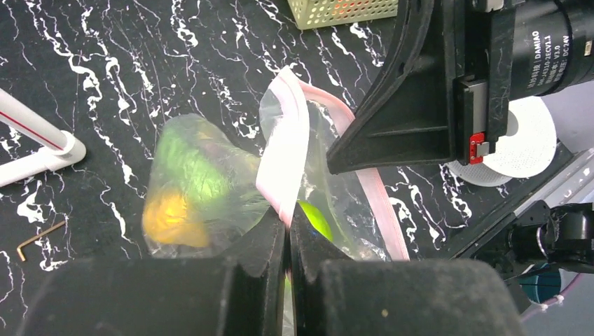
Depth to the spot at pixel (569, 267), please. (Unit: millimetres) 416 mm
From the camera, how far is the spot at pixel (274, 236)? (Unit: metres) 0.098 m
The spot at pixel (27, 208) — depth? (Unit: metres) 0.396 m
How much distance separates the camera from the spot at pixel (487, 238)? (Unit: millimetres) 515 mm
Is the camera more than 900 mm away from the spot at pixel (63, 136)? no
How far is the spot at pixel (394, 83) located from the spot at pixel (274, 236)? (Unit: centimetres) 12.4 cm
